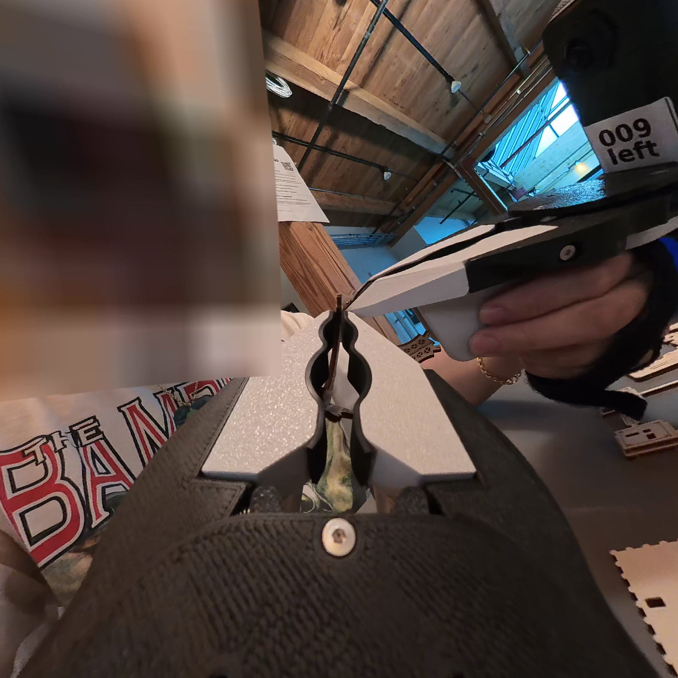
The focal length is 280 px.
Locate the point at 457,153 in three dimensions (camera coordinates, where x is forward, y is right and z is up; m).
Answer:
(4.719, 1.959, 3.078)

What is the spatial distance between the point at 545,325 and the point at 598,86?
0.109m

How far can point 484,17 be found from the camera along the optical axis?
3131mm

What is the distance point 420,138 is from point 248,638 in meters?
4.851

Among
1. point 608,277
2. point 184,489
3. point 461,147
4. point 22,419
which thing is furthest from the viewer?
point 461,147

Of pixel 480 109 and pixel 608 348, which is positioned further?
pixel 480 109

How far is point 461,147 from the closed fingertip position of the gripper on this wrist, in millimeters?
5856

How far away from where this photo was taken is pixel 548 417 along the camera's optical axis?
0.823 feet

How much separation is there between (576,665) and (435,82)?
16.149ft

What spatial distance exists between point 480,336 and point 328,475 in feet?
0.932

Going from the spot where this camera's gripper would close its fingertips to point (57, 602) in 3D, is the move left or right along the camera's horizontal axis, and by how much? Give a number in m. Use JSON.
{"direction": "left", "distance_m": 0.219}

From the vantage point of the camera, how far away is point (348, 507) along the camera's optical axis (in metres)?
0.334

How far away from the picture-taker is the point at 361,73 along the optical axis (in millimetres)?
2924

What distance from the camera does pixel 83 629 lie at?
0.140ft

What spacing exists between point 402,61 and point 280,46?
162.0 cm

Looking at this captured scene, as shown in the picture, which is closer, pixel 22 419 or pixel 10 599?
pixel 10 599

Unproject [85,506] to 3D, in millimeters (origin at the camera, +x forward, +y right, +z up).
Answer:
(229, -204, -135)

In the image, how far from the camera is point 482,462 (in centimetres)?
6.6

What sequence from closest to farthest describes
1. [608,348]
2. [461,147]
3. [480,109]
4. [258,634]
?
[258,634]
[608,348]
[480,109]
[461,147]

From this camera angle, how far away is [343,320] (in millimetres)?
124

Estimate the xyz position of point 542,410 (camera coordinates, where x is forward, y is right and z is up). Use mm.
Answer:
(268, 192, -67)

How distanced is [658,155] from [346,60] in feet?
12.134

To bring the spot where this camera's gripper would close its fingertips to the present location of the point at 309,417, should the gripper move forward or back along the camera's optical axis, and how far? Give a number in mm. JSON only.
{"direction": "back", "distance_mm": 76}

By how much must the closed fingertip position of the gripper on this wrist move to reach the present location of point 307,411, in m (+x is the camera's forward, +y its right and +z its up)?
(-0.074, -0.009, -0.034)

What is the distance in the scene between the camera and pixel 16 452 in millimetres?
231

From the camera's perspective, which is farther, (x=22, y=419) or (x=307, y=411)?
(x=22, y=419)

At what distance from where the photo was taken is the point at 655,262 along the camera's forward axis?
0.422 feet
